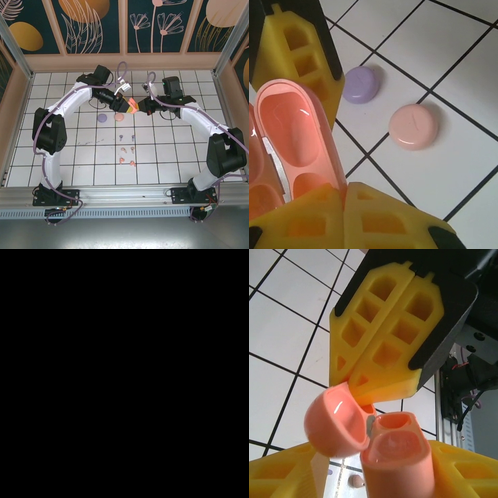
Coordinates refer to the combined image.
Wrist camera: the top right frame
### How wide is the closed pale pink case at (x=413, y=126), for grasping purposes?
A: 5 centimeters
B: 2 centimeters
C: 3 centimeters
A: 5 centimeters

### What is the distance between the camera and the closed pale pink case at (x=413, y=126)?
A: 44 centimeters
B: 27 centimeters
B: 27 centimeters

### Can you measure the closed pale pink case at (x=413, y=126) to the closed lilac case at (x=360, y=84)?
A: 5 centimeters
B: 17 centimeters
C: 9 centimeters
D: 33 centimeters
C: 9 centimeters

